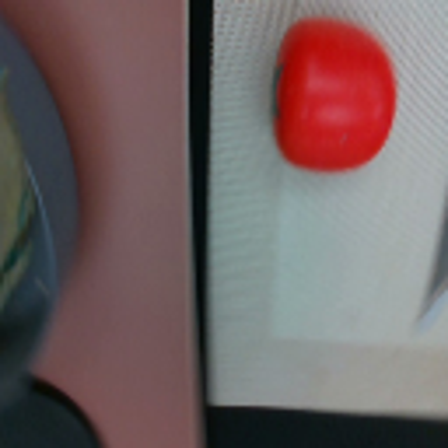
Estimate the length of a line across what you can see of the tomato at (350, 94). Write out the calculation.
True span: about 5.2 cm
Edge pixels: (278, 94), (393, 94)
Apparent span = 393 - 278 = 115 px
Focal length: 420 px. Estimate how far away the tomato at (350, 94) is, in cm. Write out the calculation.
Depth = focal length * true span / apparent span = 420 * 5.2 / 115 = 19.0 cm
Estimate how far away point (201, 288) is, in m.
0.253
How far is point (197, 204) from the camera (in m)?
0.236
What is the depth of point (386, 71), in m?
0.196
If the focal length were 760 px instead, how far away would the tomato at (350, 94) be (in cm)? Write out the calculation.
Depth = focal length * true span / apparent span = 760 * 5.2 / 115 = 34.4 cm
